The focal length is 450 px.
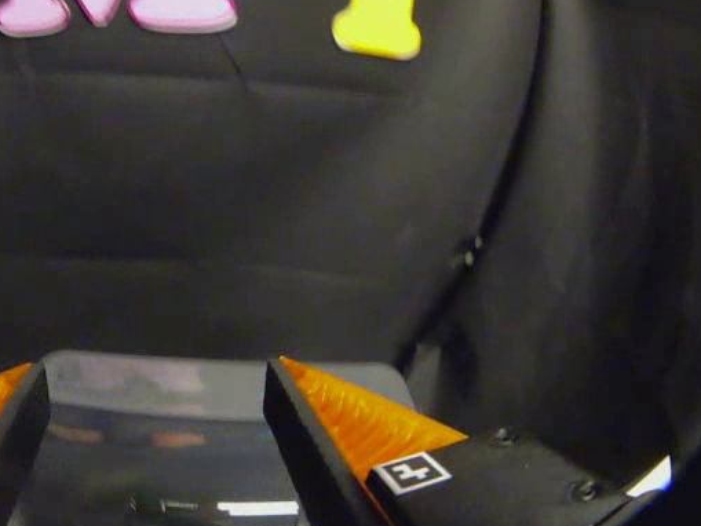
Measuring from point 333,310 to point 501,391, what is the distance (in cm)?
45.9

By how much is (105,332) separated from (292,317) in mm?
403

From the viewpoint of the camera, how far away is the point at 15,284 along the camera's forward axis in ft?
2.29

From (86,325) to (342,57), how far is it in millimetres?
775

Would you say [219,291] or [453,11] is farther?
[219,291]

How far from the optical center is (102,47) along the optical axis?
502mm

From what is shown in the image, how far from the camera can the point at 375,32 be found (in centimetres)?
64.7

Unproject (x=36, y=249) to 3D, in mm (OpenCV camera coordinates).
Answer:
(-554, -11, 668)

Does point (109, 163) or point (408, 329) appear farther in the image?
point (408, 329)

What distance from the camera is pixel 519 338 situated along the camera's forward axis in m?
0.92

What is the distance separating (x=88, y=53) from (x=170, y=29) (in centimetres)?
13.0

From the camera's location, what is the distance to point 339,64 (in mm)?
659

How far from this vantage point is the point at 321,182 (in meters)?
0.78

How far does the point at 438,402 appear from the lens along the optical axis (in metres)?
1.12

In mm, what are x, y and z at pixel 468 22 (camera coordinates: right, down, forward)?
(261, -455, 695)

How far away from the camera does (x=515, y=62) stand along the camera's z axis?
2.564 feet

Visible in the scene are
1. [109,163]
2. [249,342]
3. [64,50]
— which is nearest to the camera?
[64,50]

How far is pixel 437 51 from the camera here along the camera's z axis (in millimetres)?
707

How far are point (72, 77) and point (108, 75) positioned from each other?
2.22 inches

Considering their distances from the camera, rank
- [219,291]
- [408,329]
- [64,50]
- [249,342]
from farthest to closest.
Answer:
[408,329] > [249,342] > [219,291] > [64,50]

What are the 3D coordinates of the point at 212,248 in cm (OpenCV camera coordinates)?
(-24.8, -2.9, 79.2)

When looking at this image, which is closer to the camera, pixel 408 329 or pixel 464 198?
pixel 464 198

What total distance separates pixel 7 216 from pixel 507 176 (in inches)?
38.62
